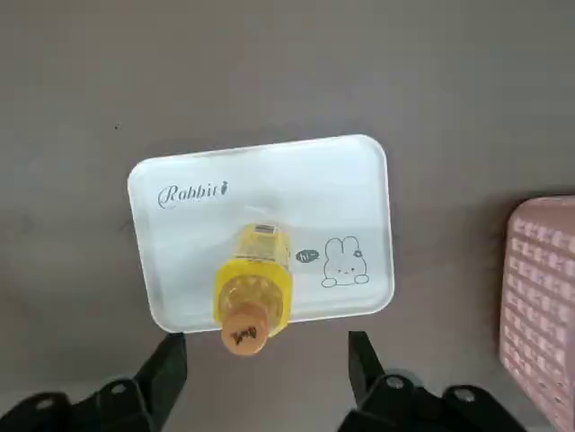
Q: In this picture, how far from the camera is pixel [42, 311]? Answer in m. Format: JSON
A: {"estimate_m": 0.444}
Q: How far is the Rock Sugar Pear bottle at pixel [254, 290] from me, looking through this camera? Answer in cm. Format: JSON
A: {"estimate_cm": 24.5}
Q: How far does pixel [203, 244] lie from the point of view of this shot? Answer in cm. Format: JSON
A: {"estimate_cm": 42.9}
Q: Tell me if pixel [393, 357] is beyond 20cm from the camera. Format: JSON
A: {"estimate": true}
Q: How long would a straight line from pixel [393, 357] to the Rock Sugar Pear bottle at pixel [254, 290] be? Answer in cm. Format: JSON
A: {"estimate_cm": 29.7}
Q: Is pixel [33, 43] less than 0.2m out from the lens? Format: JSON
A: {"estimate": false}
